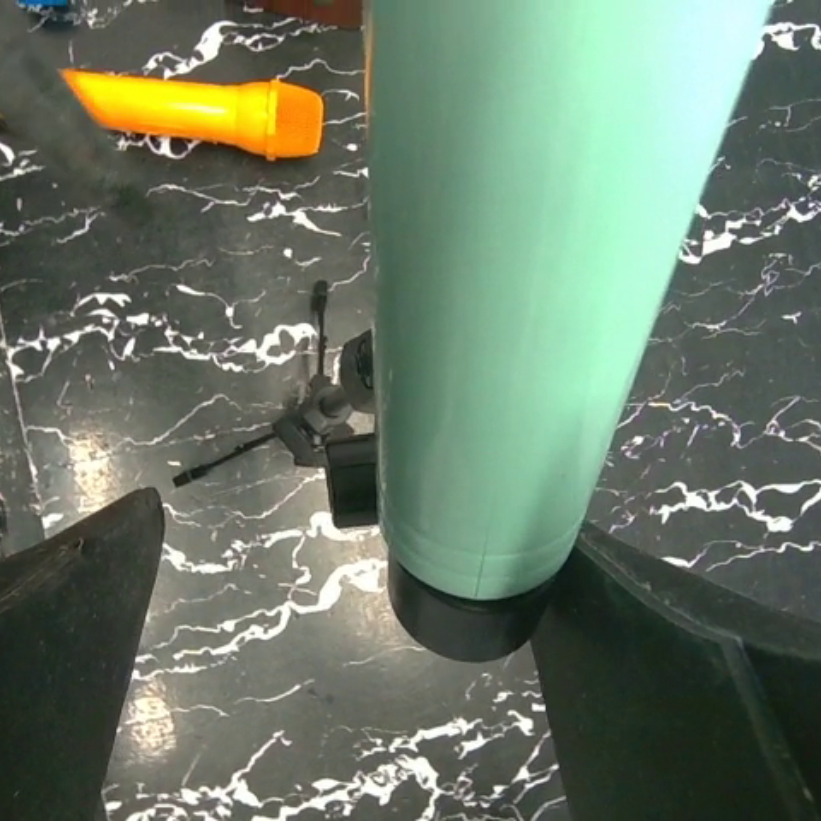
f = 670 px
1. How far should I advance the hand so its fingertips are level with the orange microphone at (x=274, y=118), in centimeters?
33.7 centimeters.
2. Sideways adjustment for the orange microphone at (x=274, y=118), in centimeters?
Left: 4.2 centimeters.
